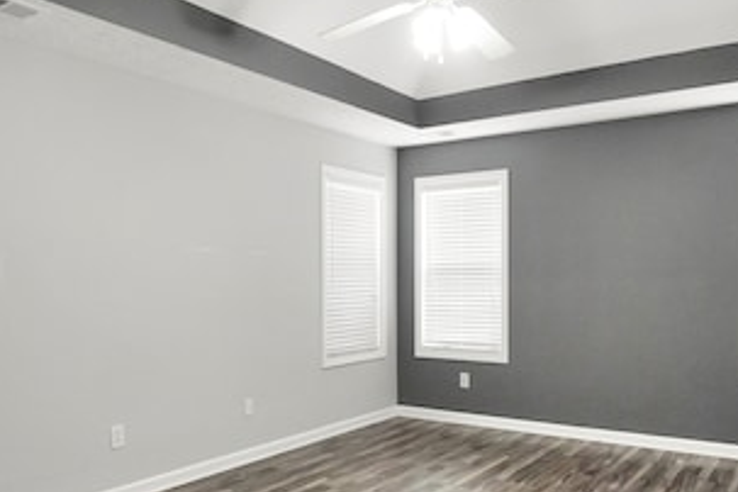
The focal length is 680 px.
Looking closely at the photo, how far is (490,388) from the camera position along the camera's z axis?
6.04 metres

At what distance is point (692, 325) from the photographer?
5078 millimetres

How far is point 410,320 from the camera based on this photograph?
259 inches

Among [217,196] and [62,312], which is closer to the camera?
[62,312]

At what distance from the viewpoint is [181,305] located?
4.51 meters

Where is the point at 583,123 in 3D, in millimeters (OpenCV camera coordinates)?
(1772, -997, 5614)

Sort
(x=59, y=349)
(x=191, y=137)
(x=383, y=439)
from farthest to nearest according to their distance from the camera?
(x=383, y=439)
(x=191, y=137)
(x=59, y=349)

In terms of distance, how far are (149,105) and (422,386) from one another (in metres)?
3.61

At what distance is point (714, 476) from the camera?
4459mm

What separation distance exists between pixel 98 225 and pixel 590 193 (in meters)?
3.77

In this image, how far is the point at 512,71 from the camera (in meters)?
5.38

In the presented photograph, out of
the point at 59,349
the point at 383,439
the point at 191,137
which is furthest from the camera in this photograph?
the point at 383,439

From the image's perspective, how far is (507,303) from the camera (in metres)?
6.00

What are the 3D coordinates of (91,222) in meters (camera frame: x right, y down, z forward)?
(-1.60, -0.12, 3.98)

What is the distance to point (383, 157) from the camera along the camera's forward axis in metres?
6.54

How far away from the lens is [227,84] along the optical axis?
453 cm

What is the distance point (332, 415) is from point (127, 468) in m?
2.04

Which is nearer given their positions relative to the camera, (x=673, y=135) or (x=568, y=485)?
(x=568, y=485)

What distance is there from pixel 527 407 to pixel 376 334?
153 cm

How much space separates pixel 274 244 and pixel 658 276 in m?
3.01

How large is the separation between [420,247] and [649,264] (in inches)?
84.3

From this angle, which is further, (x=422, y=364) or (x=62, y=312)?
(x=422, y=364)

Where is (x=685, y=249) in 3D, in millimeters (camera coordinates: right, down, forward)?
(2430, 39, 5135)
